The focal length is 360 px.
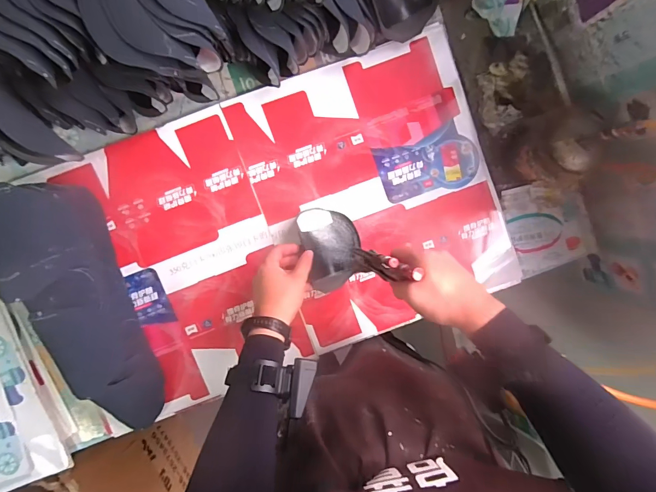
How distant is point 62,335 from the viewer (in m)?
0.51

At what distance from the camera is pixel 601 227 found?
69.3 centimetres

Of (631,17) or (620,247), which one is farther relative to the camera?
(620,247)

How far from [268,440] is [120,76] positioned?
1.765 ft

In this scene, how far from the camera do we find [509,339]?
1.178 feet

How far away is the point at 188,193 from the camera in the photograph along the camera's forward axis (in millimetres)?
618

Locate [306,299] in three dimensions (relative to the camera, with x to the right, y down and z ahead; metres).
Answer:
(-0.037, 0.095, 0.642)

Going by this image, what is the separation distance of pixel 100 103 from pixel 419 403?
0.62 m

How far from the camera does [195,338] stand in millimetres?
639

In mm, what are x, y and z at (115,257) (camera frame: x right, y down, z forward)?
(-355, 20, 605)

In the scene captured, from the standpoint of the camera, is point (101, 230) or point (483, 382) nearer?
point (483, 382)

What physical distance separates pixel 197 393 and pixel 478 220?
0.59 meters

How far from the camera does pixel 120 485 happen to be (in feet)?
3.00

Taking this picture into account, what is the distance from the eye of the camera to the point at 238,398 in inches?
16.51

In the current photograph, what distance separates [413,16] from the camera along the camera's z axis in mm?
574

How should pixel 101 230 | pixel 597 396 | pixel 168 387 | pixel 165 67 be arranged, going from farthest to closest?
pixel 168 387
pixel 101 230
pixel 165 67
pixel 597 396

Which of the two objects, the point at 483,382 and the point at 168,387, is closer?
the point at 483,382

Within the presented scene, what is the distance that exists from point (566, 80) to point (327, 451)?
2.279ft

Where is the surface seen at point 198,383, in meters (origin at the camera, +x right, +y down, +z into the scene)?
(-0.232, 0.246, 0.648)

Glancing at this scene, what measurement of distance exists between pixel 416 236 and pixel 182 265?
41.3 cm

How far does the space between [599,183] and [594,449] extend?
0.46 metres

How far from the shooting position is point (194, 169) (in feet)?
2.02

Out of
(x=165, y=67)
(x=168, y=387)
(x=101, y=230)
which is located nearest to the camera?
(x=165, y=67)
